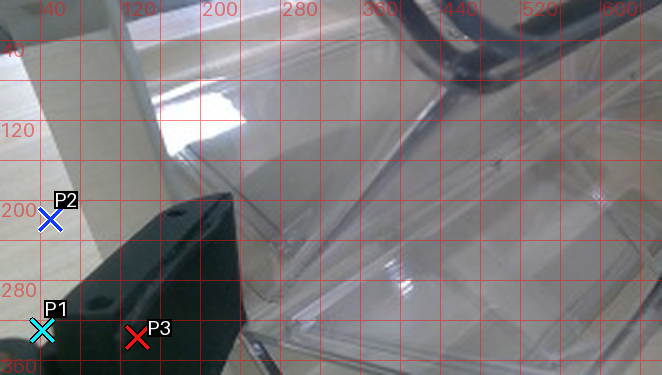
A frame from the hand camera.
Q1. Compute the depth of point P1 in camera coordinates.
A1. About 265 mm.

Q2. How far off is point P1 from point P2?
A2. About 74 mm.

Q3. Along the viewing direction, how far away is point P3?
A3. About 68 mm.

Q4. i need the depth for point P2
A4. About 318 mm.

